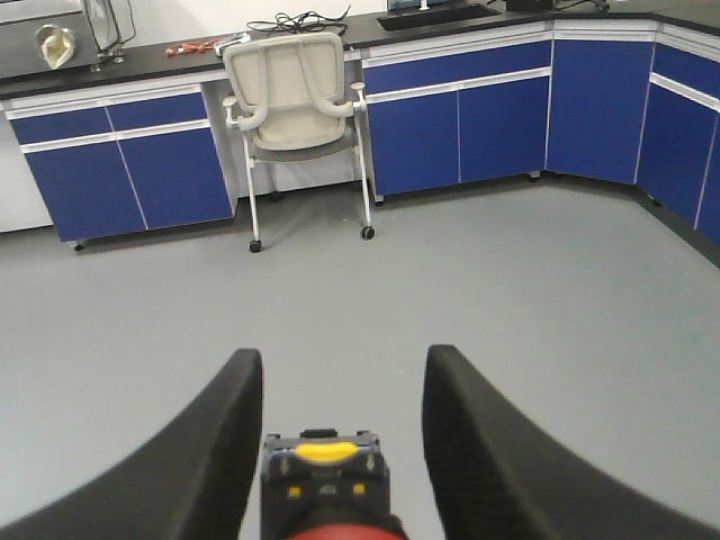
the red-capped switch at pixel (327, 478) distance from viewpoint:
12.4 cm.
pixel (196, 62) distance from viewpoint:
227.4 cm.
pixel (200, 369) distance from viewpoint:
176.0 cm.
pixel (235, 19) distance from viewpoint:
279.7 cm.
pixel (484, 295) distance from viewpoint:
191.2 cm.
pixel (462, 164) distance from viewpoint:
250.3 cm.
